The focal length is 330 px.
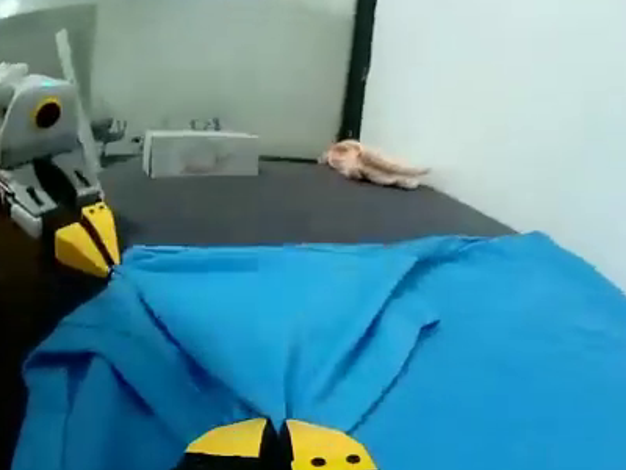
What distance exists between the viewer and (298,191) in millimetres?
476

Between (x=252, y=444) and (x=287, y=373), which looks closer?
(x=252, y=444)

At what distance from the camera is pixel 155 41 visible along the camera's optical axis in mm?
686

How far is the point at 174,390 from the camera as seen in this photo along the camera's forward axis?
0.373ft

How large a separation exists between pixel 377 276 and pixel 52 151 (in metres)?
0.28

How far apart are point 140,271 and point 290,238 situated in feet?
0.49

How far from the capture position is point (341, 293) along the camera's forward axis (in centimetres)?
20.1

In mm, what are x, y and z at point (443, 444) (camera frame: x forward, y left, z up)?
(109, -57, -84)

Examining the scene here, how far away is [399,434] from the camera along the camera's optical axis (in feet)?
0.37

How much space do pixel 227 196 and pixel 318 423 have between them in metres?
0.33

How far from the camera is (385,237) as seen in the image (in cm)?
35.5

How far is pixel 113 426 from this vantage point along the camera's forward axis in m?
0.09

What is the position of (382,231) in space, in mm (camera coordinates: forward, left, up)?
(372, -79, 5)

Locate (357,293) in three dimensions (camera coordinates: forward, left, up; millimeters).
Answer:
(202, -28, -36)

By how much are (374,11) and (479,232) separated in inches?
31.08

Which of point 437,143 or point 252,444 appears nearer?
point 252,444

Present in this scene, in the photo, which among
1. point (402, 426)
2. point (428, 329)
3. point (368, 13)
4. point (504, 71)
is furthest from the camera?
point (368, 13)

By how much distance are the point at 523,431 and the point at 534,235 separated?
408mm

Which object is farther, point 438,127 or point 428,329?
point 438,127

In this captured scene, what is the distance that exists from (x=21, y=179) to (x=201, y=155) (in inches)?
12.25

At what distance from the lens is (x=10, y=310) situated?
0.14 m

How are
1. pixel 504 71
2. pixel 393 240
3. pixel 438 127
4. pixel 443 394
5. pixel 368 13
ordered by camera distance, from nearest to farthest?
1. pixel 443 394
2. pixel 393 240
3. pixel 504 71
4. pixel 438 127
5. pixel 368 13

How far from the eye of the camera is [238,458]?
7.4 cm
